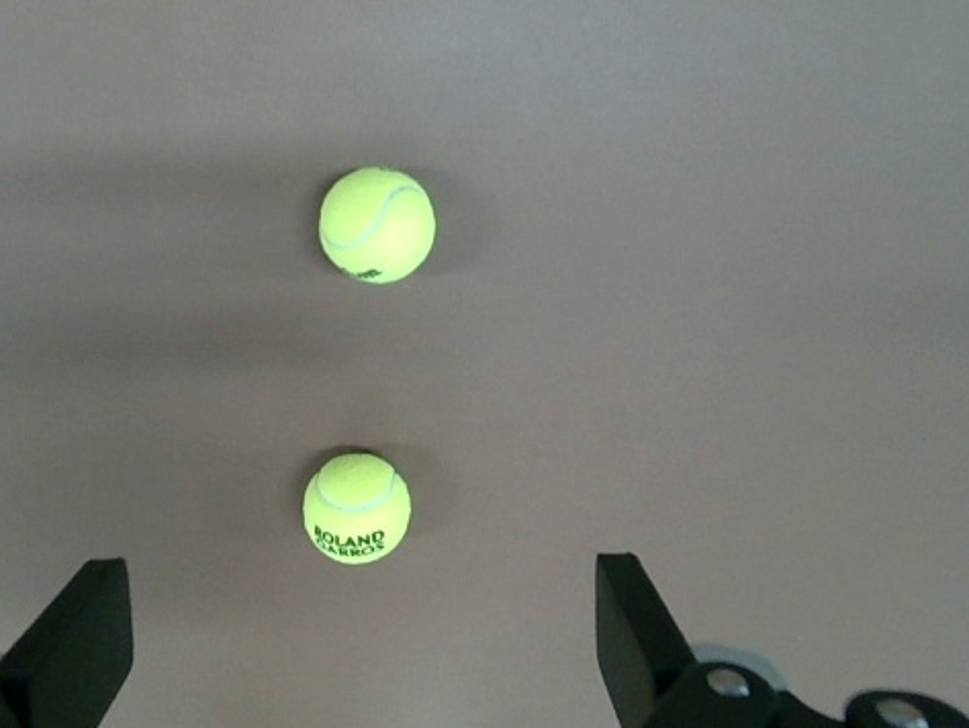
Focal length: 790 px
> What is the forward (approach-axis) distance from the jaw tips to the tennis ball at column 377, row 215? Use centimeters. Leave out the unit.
29.2
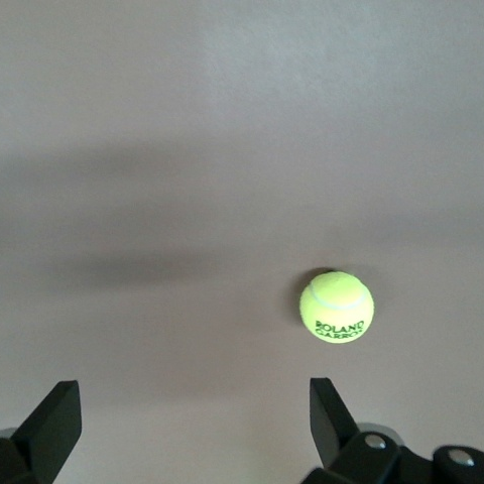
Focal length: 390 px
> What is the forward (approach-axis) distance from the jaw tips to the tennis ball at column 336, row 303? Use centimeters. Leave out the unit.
20.0
